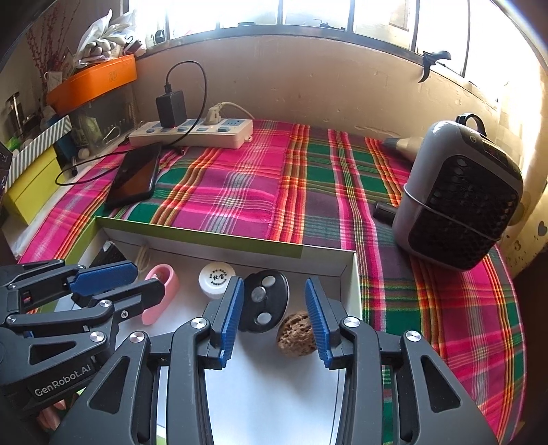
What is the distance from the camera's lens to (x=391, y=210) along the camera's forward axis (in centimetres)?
20.9

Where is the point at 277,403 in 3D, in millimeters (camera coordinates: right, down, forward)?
(3, 109, 99)

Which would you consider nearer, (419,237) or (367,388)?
(367,388)

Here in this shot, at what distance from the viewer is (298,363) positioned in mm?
118

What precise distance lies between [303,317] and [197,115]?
1.644ft

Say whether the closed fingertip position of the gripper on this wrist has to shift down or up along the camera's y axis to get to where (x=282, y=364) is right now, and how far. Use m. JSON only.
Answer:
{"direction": "down", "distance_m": 0.052}

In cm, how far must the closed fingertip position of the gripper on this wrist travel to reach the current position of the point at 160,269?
8.8

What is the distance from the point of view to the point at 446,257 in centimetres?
14.7

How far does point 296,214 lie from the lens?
213 millimetres

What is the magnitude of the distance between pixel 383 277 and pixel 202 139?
0.317m

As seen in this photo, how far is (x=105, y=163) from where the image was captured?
306 millimetres

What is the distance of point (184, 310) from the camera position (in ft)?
0.459

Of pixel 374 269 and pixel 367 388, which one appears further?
pixel 374 269

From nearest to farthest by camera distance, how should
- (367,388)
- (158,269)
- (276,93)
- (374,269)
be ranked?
(367,388) → (158,269) → (374,269) → (276,93)

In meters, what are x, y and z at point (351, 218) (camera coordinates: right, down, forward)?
(0.082, -0.011, 0.208)

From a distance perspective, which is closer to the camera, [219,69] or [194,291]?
[194,291]

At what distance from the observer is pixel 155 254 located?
0.171m

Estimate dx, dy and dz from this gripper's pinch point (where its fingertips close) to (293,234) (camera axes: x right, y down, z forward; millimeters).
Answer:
(18, -32, 65)

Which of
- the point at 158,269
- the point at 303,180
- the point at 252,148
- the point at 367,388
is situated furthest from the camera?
the point at 252,148

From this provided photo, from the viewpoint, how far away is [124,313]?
0.088m

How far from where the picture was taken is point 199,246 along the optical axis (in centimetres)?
15.8

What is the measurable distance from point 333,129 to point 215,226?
14.18 inches

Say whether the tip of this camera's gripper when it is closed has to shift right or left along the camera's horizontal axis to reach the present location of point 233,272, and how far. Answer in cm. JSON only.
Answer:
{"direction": "left", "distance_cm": 2.9}

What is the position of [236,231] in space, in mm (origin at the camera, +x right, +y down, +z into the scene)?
(-34, 2, 194)

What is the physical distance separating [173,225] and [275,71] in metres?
0.371

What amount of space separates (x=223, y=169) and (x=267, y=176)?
5.9 cm
